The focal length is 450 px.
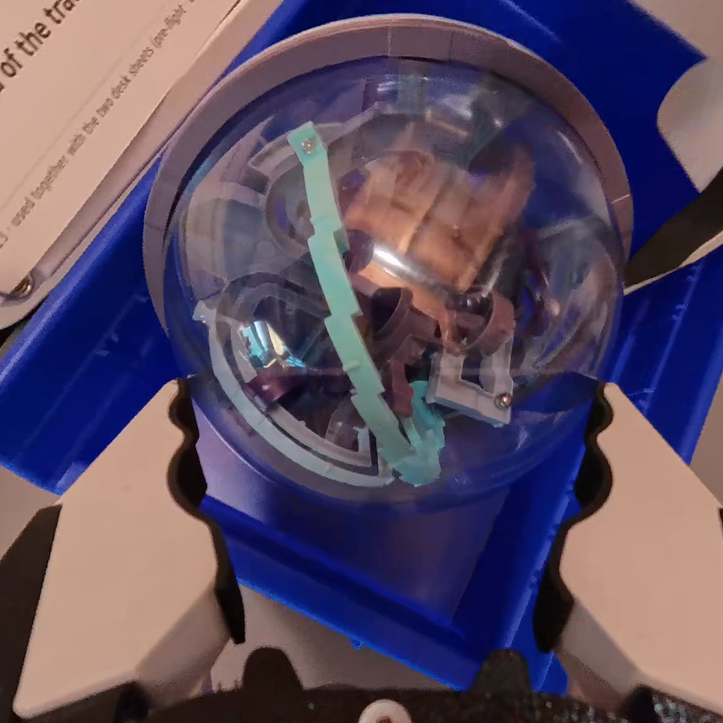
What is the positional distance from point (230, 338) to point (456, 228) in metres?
0.062

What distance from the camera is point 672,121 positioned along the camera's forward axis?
0.167m

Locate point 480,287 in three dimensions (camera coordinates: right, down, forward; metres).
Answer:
(0.030, -0.017, 0.112)

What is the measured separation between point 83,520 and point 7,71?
118 millimetres

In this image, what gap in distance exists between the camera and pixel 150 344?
189 millimetres

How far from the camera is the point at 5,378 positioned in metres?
0.140

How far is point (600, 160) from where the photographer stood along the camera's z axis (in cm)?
12.3

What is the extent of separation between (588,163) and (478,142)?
31mm

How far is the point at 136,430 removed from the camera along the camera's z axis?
0.348ft

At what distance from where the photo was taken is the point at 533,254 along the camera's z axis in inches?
4.57

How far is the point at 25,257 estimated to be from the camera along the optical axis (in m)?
0.136

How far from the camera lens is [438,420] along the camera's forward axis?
0.371 feet

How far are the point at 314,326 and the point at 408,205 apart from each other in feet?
0.119

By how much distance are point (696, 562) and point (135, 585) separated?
9.0 cm

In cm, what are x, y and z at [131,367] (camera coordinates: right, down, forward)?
(-8.9, 0.4, 18.4)

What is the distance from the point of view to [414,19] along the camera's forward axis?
112 mm

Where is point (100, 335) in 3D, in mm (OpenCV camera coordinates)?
(-87, -7, 161)
